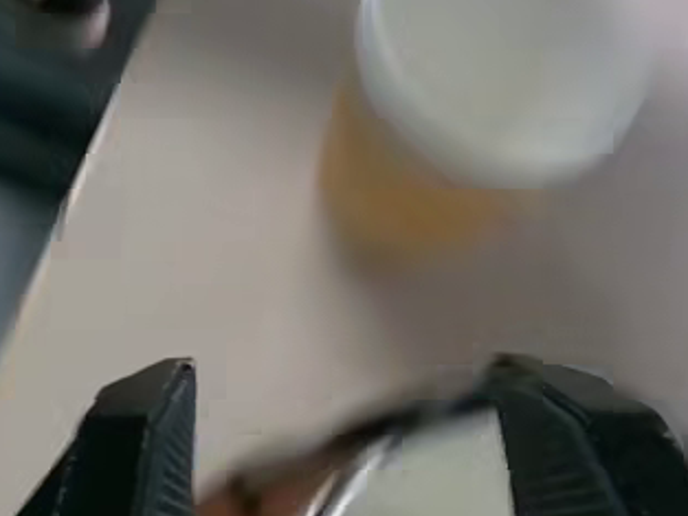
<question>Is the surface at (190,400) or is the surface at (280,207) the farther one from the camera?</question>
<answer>It's the surface at (280,207).</answer>
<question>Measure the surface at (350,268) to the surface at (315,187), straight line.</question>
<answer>Roughly 1.2 inches.</answer>
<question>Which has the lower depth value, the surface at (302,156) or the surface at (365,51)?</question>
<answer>The surface at (365,51) is closer to the camera.</answer>
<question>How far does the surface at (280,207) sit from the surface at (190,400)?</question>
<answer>About 7.6 inches.</answer>
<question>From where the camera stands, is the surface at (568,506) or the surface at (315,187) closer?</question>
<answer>Going with the surface at (568,506).</answer>
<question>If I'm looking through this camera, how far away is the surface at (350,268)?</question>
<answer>11.1 inches, roughly.</answer>
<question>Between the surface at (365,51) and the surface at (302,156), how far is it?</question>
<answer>About 3.2 inches apart.</answer>
